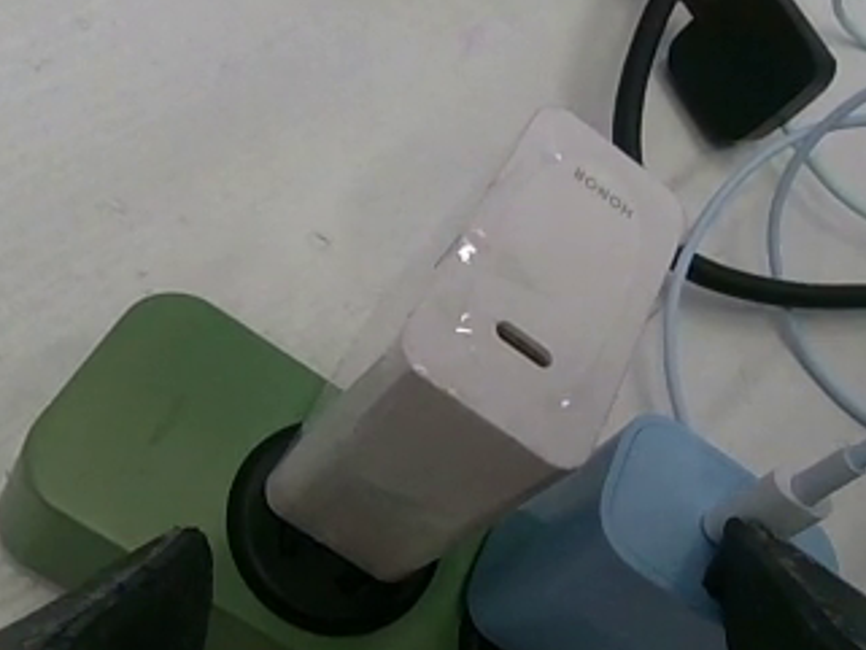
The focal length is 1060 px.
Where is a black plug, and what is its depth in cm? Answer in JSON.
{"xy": [748, 63], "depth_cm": 27.4}
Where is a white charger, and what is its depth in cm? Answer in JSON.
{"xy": [484, 403], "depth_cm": 12.8}
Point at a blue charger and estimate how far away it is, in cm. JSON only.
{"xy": [586, 589], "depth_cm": 15.3}
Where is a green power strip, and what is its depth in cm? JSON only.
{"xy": [130, 457], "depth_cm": 16.4}
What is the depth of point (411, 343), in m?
0.13
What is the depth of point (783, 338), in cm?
27.8
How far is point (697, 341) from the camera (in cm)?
26.4
